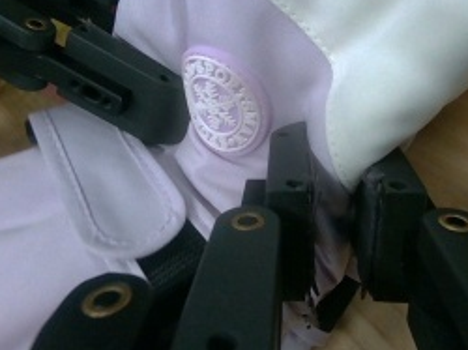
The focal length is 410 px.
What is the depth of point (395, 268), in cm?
8.1
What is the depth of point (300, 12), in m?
0.088
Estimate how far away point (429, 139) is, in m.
0.143
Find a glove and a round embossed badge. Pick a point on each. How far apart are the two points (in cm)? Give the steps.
Glove: at (330, 23), depth ≈ 8.7 cm
Round embossed badge: at (225, 105), depth ≈ 10.0 cm
Gap in the image plane ≈ 2.9 cm
Depth gap = 10.0 - 8.7 = 1.3 cm
Distance = √(gap in the image plane² + depth gap²) = √(2.9² + 1.3²) = 3.2 cm
